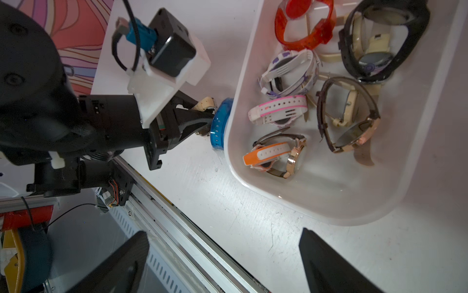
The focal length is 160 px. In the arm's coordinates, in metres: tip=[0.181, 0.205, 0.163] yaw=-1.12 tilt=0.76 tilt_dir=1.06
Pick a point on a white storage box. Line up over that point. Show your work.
White storage box: at (346, 193)
Where the gripper would land: (279, 199)
Offset right in the image ≈ 0.075 m
Offset up in the image ≈ 0.015 m
Image right, in the arm's axes = (cos(yaw), sin(yaw)) = (cos(-1.12), sin(-1.12)) = (0.436, -0.900)
Image up, in the arm's axes = (-sin(yaw), cos(yaw)) = (0.900, 0.436)
Move = offset right × image right + offset up × image up = 0.075 × (0.436, -0.900) + 0.015 × (0.900, 0.436) = (0.046, -0.061) m
Goal = tip + move = (0.181, 0.205) + (0.046, -0.061) = (0.227, 0.144) m
Distance to move = √(0.046² + (-0.061)²) = 0.076 m
Already lined up (within 0.02 m)? 0.076 ≥ 0.02, so no
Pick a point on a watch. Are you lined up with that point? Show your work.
Watch: at (278, 112)
Where the gripper would land: (279, 199)
Offset right in the image ≈ 0.010 m
Offset up in the image ≈ 0.103 m
Image right, in the arm's axes = (cos(yaw), sin(yaw)) = (cos(-1.12), sin(-1.12)) = (0.436, -0.900)
Image up, in the arm's axes = (-sin(yaw), cos(yaw)) = (0.900, 0.436)
Move = offset right × image right + offset up × image up = 0.010 × (0.436, -0.900) + 0.103 × (0.900, 0.436) = (0.097, 0.036) m
Goal = tip + move = (0.181, 0.205) + (0.097, 0.036) = (0.278, 0.241) m
Distance to move = √(0.097² + 0.036²) = 0.103 m
Lined up (within 0.02 m)? 0.103 ≥ 0.02, so no
